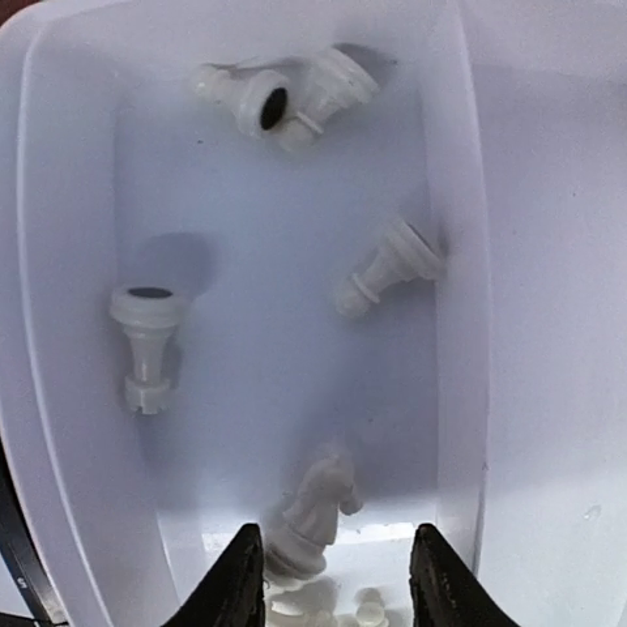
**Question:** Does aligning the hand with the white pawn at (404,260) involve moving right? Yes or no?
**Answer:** Yes.

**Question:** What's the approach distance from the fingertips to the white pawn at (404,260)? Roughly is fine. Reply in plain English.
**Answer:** The approach depth from the fingertips to the white pawn at (404,260) is about 1 inch.

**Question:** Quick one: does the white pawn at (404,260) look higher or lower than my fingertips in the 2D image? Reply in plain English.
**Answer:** In the 2D image, the white pawn at (404,260) appears higher than the fingertips.

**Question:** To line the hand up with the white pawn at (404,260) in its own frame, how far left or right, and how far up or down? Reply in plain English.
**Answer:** Aligning the claw with the white pawn at (404,260) in the tool frame takes 0.5 inches right and 2.4 inches up.

